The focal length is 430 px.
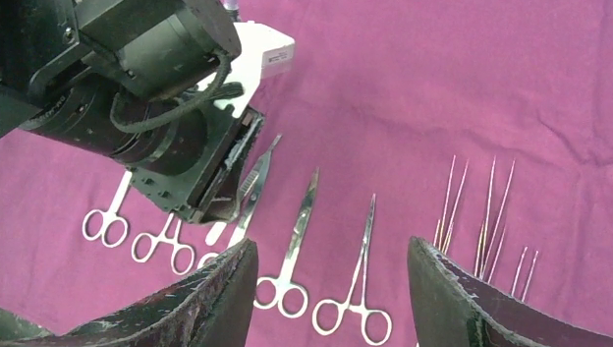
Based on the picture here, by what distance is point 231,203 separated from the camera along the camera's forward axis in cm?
38.2

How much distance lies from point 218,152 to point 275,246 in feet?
0.391

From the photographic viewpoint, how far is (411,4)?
426 mm

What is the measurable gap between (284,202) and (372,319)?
0.133 meters

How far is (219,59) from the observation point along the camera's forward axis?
22.0cm

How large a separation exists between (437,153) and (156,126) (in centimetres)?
23.8

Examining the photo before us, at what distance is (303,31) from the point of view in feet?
1.487

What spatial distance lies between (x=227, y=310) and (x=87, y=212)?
41.0 cm

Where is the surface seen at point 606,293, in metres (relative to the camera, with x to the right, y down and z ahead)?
(0.228, 0.091, 0.299)

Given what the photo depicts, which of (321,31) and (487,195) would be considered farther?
(321,31)

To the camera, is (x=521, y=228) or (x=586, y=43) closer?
(x=521, y=228)

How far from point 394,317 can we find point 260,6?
13.97 inches

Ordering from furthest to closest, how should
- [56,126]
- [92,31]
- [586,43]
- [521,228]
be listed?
[586,43] > [521,228] > [56,126] > [92,31]

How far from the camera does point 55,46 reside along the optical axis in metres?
0.199

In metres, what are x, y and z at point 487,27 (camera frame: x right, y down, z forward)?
(0.173, -0.140, 0.394)

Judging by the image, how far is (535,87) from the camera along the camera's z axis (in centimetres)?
36.3

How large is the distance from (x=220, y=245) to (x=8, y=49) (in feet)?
0.802

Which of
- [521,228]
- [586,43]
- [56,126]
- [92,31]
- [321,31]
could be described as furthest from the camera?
[321,31]

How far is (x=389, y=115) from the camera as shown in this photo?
1.298 ft

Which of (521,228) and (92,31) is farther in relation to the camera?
(521,228)

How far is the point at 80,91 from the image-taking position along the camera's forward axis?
219mm

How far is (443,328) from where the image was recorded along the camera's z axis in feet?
0.312

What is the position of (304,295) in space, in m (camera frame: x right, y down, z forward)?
(-0.001, 0.105, 0.367)
